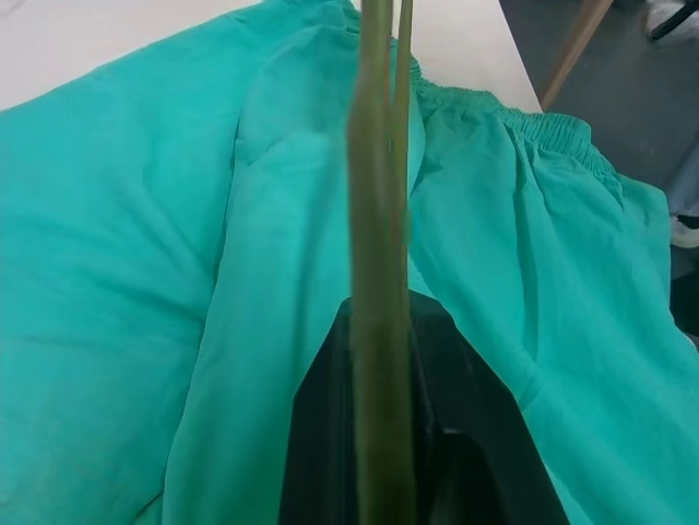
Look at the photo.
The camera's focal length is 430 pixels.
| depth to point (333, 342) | 8 cm. |
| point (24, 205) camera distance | 17 cm. |
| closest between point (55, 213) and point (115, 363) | Point (115, 363). |
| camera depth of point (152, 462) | 13 cm. |
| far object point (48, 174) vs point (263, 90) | Point (263, 90). |
